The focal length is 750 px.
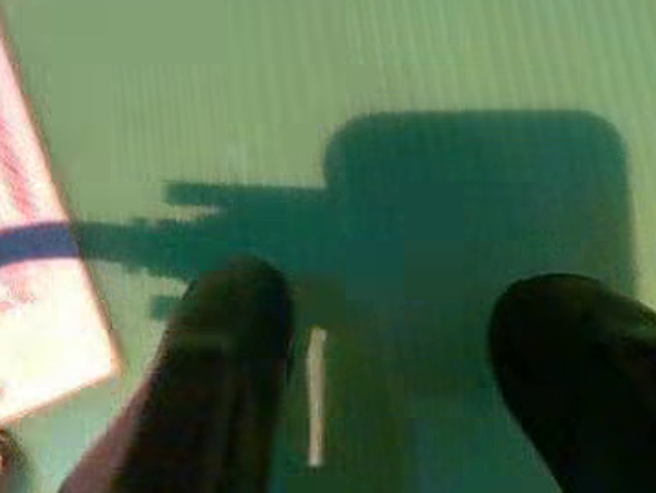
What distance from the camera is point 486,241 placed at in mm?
116

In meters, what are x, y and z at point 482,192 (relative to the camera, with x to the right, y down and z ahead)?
(0.025, -0.009, 0.118)

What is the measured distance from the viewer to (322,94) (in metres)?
0.12

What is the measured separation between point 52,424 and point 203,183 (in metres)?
0.04

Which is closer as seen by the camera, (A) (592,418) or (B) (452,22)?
(A) (592,418)

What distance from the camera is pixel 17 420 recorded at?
115 millimetres

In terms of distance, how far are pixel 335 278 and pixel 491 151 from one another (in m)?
0.03

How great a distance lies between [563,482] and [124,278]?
7.2cm

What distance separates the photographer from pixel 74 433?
11.4cm

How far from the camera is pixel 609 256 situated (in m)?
0.11

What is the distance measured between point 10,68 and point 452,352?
0.09 m

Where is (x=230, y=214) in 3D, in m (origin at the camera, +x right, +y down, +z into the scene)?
(-0.016, -0.005, 0.121)

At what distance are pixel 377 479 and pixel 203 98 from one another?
0.07 m

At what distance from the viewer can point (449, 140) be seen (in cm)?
12.0

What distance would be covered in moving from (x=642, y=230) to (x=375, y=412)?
0.163ft

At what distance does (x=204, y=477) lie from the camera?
0.06m

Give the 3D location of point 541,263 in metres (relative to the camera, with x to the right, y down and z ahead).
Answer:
(0.033, 0.003, 0.114)

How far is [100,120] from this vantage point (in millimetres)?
126

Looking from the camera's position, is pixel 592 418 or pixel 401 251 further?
pixel 401 251

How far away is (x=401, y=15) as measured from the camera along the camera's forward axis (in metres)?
0.13
